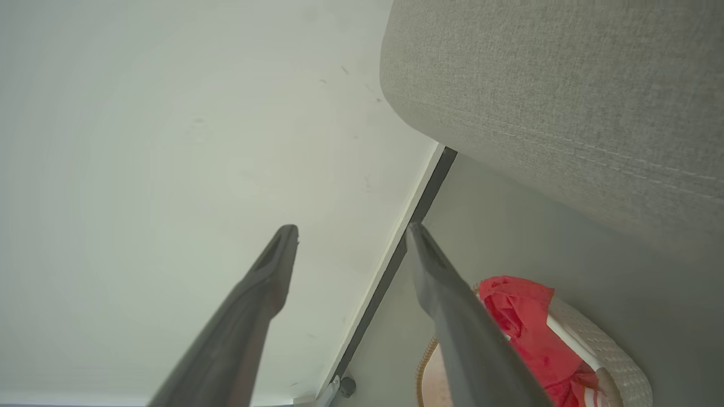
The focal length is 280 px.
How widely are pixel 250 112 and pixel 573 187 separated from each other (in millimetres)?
559

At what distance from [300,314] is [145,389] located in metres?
0.586

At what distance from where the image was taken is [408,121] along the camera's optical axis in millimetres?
418

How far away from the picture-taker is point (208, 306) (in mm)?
770

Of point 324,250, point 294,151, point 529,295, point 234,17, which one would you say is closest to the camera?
point 529,295

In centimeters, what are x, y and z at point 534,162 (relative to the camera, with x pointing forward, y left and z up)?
(19.9, -12.3, 4.6)

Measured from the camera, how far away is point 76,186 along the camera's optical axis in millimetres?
526

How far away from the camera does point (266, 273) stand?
3.44 inches

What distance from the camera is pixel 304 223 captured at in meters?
0.706

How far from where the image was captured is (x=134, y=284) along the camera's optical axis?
0.673m

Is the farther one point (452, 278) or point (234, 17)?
point (234, 17)

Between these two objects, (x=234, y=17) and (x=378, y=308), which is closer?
(x=234, y=17)

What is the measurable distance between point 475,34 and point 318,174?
48.2 cm

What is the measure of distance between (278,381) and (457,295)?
3.795 feet

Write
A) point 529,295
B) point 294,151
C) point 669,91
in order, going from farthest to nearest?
point 294,151
point 529,295
point 669,91

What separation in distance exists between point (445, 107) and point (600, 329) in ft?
1.233

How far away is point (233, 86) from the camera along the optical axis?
518 millimetres

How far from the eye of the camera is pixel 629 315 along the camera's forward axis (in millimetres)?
359

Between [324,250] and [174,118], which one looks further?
[324,250]

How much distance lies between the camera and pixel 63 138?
47.9 cm

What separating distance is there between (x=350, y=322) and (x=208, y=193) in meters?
0.605

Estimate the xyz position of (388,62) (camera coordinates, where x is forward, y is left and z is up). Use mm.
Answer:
(374, -33, 223)

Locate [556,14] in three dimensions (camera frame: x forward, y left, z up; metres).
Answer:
(0.149, -0.107, 0.118)
